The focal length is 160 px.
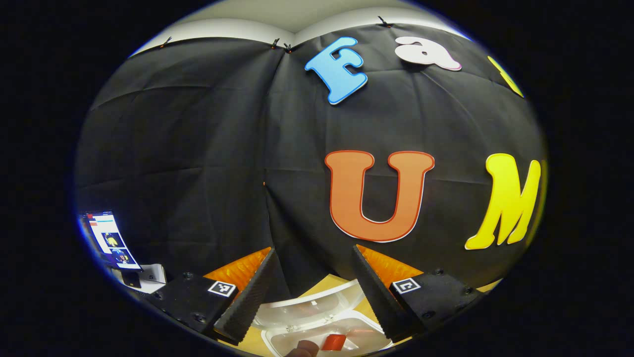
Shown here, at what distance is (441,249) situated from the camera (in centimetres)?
28.0

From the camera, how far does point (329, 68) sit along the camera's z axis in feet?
1.424

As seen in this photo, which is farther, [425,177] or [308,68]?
[308,68]

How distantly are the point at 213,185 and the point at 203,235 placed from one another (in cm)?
23.8

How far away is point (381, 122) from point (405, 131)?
7.3 cm

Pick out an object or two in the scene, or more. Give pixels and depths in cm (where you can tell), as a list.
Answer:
- booth wall (197, 148): 45.0 cm
- small screen (110, 240)

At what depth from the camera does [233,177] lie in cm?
54.2

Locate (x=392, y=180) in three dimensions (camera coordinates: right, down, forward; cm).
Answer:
(19.2, -0.6, 36.8)

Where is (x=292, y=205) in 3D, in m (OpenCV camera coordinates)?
(-0.082, 0.092, 0.560)

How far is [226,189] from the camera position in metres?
0.528

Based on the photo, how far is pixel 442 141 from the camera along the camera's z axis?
0.926 feet

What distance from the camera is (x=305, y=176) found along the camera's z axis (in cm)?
52.2

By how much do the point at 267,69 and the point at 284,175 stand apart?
606 millimetres

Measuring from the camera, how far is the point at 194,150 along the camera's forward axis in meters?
0.444

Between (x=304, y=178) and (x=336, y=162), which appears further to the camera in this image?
(x=304, y=178)

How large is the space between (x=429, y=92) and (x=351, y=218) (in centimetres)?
46.9

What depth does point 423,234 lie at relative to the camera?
31.6 centimetres

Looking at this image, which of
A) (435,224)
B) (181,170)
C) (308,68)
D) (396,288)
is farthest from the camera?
(308,68)
